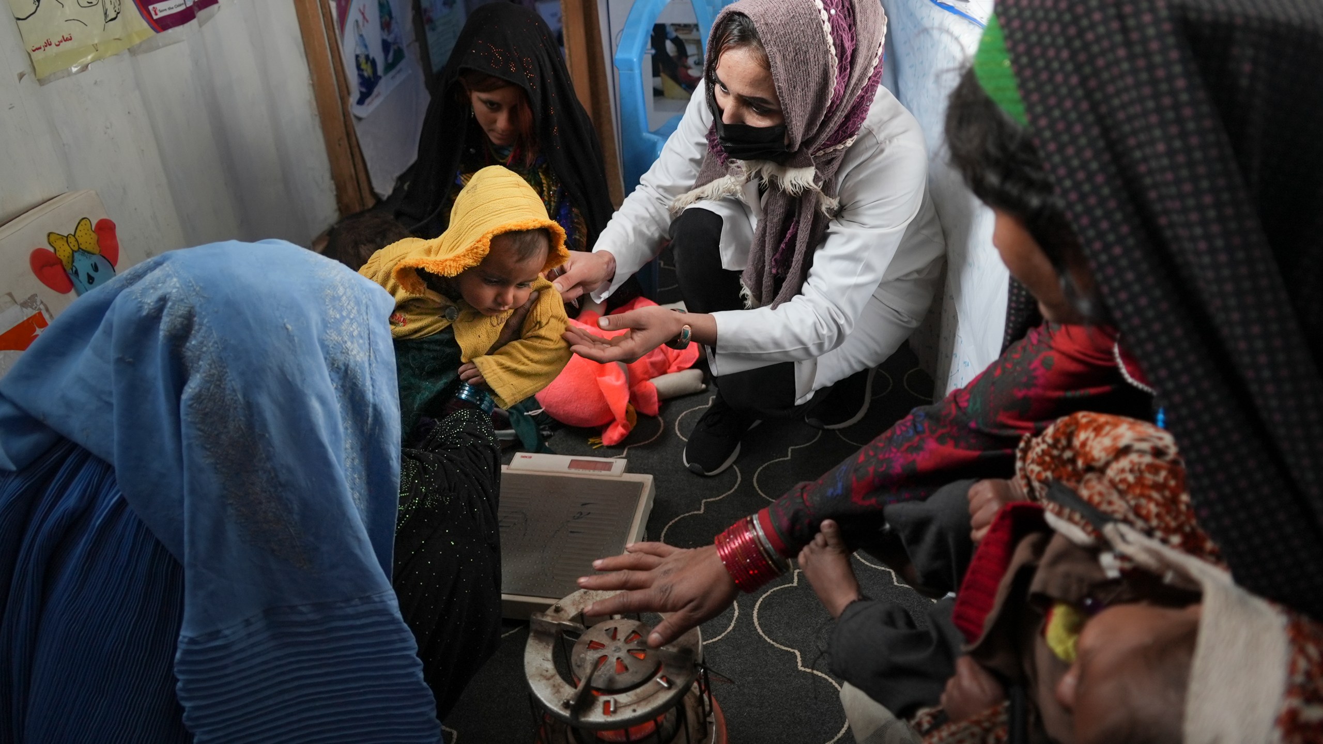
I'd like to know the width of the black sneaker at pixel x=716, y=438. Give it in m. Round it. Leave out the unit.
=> 0.1
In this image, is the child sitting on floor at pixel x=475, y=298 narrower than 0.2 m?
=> No.
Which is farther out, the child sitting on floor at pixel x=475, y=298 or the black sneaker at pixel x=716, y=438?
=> black sneaker
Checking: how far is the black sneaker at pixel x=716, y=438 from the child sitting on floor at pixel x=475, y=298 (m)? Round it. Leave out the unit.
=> 0.6
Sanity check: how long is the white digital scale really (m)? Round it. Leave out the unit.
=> 0.3
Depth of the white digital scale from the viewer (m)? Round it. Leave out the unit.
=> 2.0
